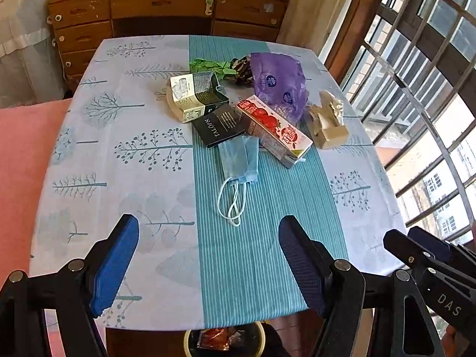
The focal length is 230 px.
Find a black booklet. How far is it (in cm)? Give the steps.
Pixel: (221, 125)
Edge pixels: (199, 136), (241, 114)
Span in the image = sqrt((241 - 199)^2 + (136 - 114)^2) = 47 px
True span ≈ 8.4 cm
Distance = focal length * true span / span in the image = 230 * 8.4 / 47 = 41.1 cm
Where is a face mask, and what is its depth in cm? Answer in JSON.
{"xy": [238, 153], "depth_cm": 35.7}
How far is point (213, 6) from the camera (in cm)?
88.5
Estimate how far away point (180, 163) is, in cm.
35.5
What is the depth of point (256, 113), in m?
0.376
